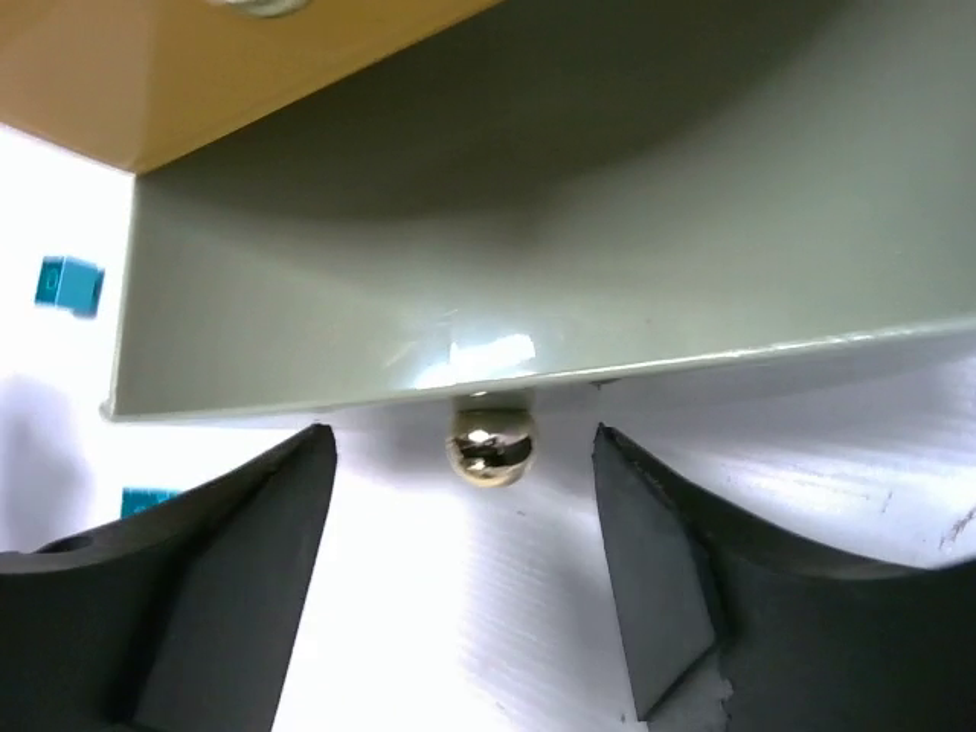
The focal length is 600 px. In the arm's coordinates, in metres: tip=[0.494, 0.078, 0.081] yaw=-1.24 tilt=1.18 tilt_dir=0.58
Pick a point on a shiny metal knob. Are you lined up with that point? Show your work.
Shiny metal knob: at (490, 441)
Going straight down, the gripper lands at: (463, 441)
Gap right in the picture ≈ 0.009 m
Gap up in the picture ≈ -0.001 m
Picture right, in the arm's axes = (cos(yaw), sin(yaw)) = (cos(-1.24), sin(-1.24)) = (0.325, -0.946)
Picture up, in the arm's axes = (-sin(yaw), cos(yaw)) = (0.946, 0.325)
Move = gap right * picture right + gap up * picture up = 0.009 * (0.325, -0.946) + (-0.001) * (0.946, 0.325) = (0.002, -0.009) m
New position = tip + move = (0.494, 0.078) + (0.002, -0.009) = (0.496, 0.069) m
Length of the move = sqrt(0.002^2 + (-0.009)^2) = 0.009 m
Lined up (within 0.02 m)? 0.009 < 0.02, so yes
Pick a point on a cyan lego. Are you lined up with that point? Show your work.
Cyan lego: at (69, 282)
Going straight down, the gripper lands at: (463, 441)
Gap right in the picture ≈ -0.317 m
Gap up in the picture ≈ 0.116 m
Picture right, in the arm's axes = (cos(yaw), sin(yaw)) = (cos(-1.24), sin(-1.24)) = (0.325, -0.946)
Picture up, in the arm's axes = (-sin(yaw), cos(yaw)) = (0.946, 0.325)
Move = gap right * picture right + gap up * picture up = -0.317 * (0.325, -0.946) + 0.116 * (0.946, 0.325) = (0.007, 0.338) m
New position = tip + move = (0.494, 0.078) + (0.007, 0.338) = (0.501, 0.416) m
Length of the move = sqrt(0.007^2 + 0.338^2) = 0.338 m
Lined up (within 0.02 m)? 0.338 >= 0.02, so no
